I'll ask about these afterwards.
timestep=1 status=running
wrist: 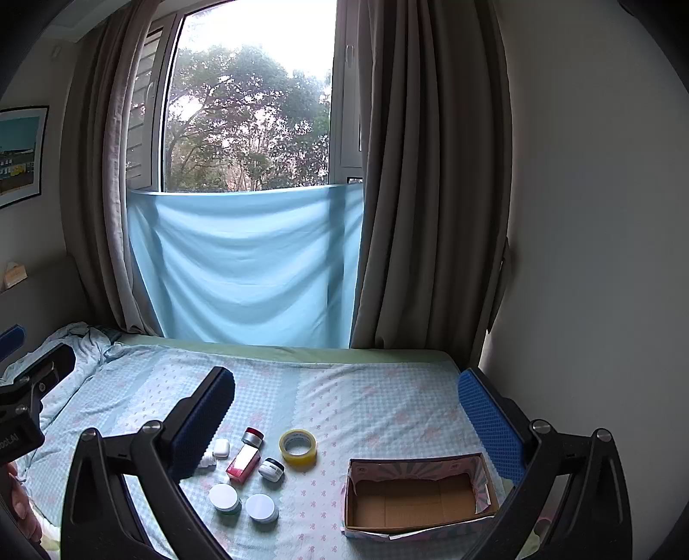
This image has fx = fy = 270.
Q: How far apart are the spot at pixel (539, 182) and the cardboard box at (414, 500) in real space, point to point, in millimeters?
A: 956 mm
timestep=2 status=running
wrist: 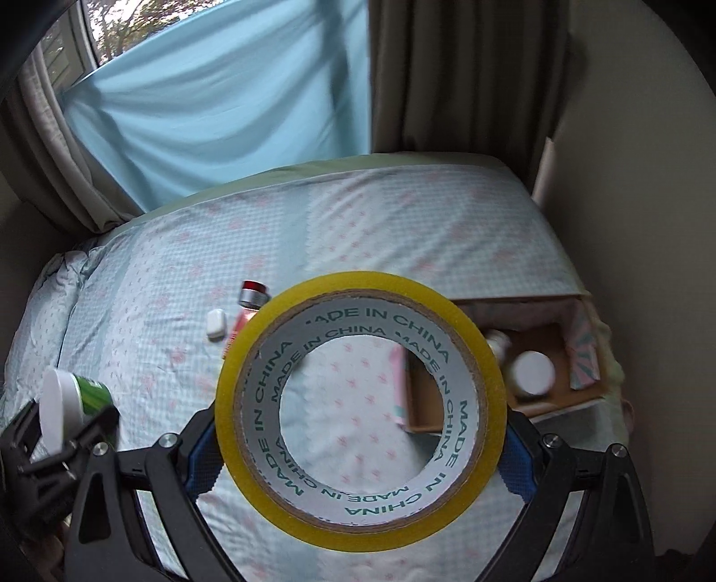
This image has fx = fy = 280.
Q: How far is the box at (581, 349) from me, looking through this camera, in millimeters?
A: 336 mm
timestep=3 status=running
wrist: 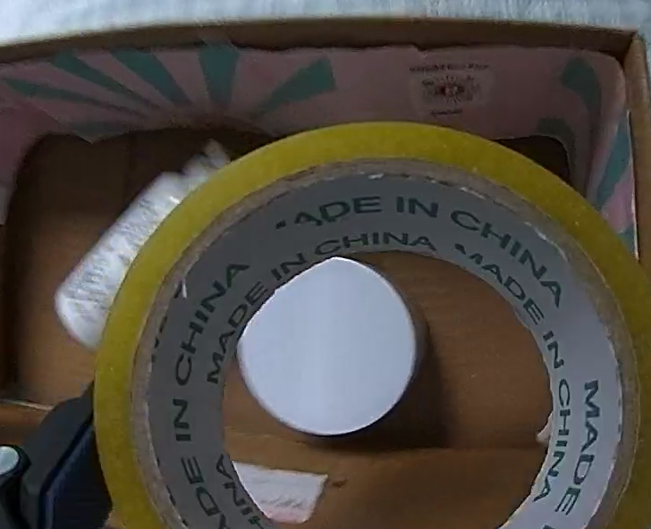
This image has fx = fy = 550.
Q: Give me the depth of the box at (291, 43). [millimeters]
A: 164 mm
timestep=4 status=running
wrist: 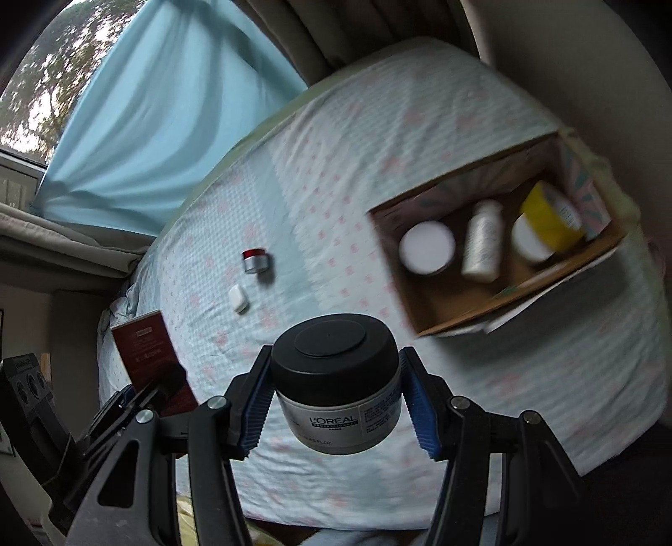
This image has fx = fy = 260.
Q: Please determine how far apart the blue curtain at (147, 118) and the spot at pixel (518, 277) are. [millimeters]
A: 1153 mm
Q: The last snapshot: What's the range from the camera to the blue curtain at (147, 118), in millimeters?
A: 589 mm
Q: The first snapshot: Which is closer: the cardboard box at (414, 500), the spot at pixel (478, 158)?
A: the cardboard box at (414, 500)
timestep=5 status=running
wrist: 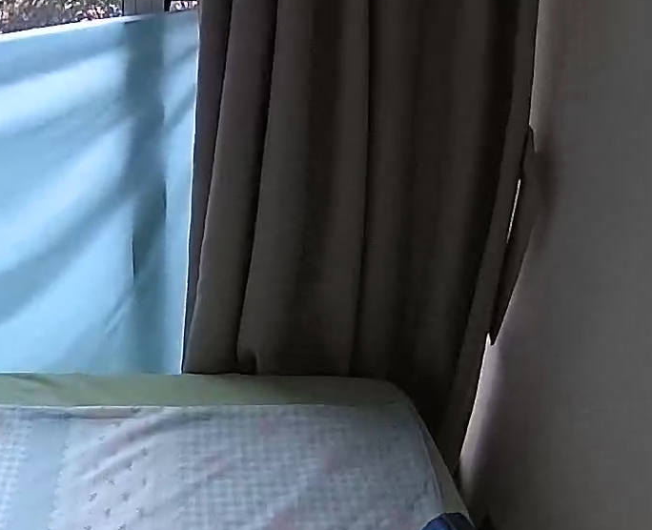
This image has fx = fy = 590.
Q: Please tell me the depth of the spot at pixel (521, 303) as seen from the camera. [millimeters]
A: 978 mm
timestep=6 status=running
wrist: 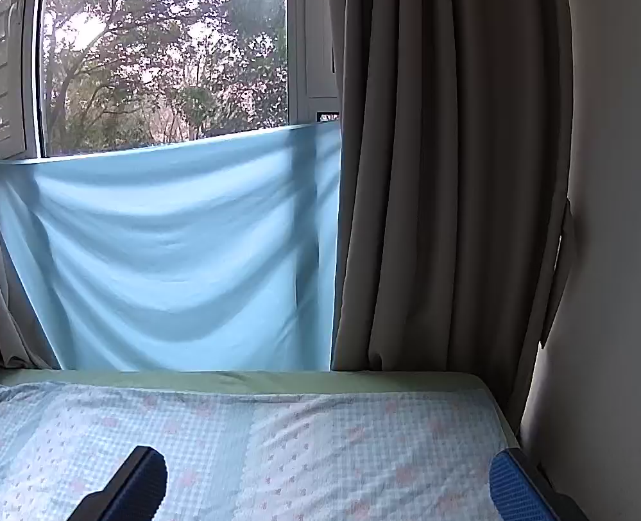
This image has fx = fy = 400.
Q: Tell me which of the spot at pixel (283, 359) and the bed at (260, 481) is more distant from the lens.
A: the spot at pixel (283, 359)
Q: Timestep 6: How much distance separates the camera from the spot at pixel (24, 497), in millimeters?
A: 564 mm
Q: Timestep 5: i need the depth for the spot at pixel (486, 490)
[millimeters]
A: 1047 mm
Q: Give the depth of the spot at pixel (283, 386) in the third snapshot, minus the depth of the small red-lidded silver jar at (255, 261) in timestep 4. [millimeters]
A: -290 mm
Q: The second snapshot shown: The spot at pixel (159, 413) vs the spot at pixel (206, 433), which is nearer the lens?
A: the spot at pixel (206, 433)
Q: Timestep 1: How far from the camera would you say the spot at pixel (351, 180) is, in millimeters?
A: 1032 mm
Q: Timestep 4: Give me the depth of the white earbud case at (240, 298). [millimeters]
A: 531 mm
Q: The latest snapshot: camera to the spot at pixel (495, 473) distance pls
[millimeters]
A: 101 mm
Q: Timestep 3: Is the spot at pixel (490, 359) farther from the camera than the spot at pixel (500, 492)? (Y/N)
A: Y
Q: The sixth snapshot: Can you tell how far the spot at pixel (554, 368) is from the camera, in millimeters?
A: 854 mm
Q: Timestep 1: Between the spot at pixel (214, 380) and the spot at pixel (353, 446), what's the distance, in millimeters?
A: 656 mm
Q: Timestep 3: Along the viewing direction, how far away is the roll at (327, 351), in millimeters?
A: 202 mm
